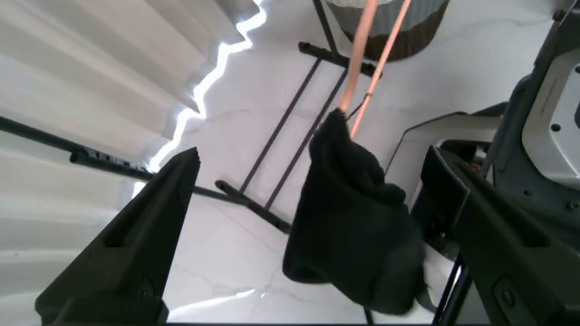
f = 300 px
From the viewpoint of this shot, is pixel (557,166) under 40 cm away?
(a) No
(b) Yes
(b) Yes
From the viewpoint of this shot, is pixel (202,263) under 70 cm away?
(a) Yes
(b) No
(b) No
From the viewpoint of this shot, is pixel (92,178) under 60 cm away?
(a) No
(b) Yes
(a) No
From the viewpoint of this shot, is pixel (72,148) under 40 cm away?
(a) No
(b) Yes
(a) No
